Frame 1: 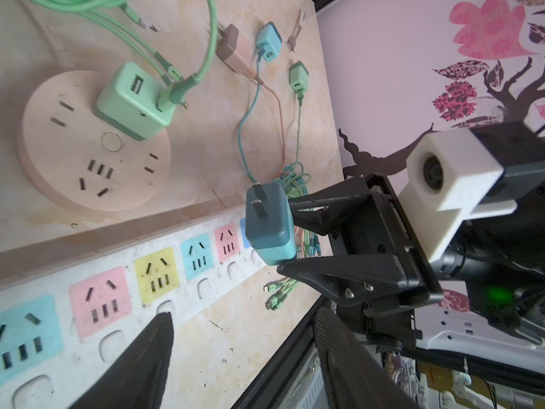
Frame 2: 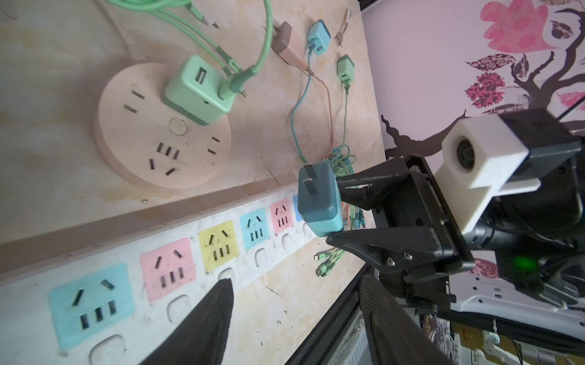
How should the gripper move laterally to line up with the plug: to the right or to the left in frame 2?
Left
